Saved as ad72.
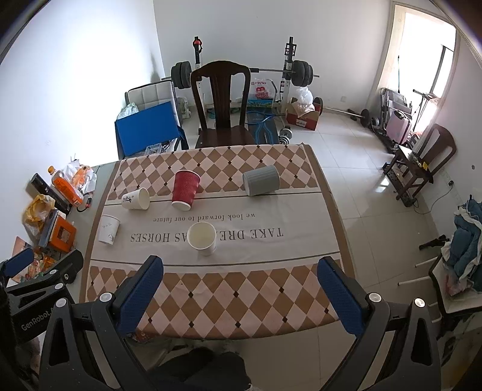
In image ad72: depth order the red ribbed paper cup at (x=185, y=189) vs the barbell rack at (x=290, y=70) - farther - the barbell rack
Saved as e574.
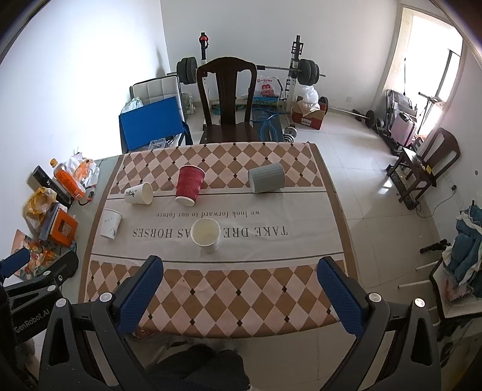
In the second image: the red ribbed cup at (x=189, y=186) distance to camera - 21.5 in
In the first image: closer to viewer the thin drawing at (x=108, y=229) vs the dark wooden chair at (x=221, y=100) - the thin drawing
